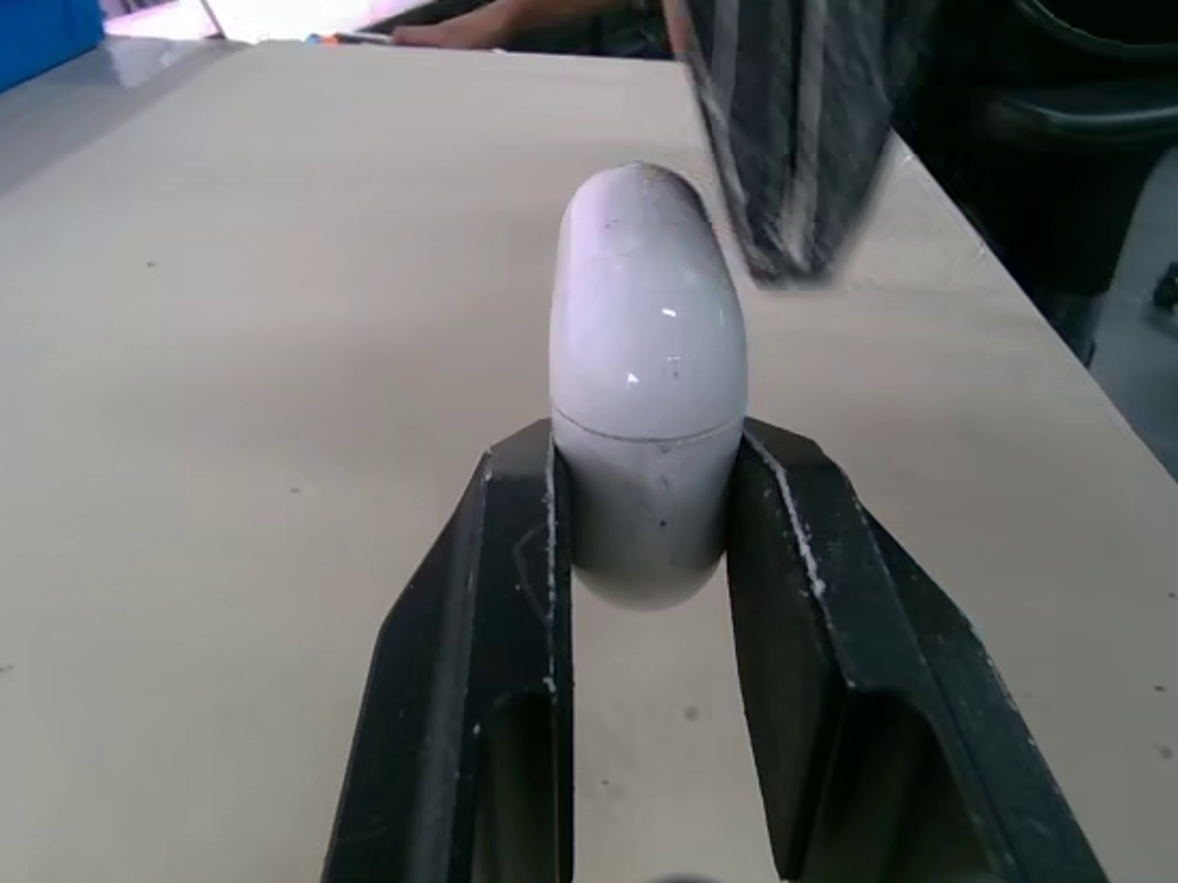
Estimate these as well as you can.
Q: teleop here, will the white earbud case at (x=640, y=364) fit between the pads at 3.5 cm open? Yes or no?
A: yes
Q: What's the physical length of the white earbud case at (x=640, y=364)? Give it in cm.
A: 4.8 cm
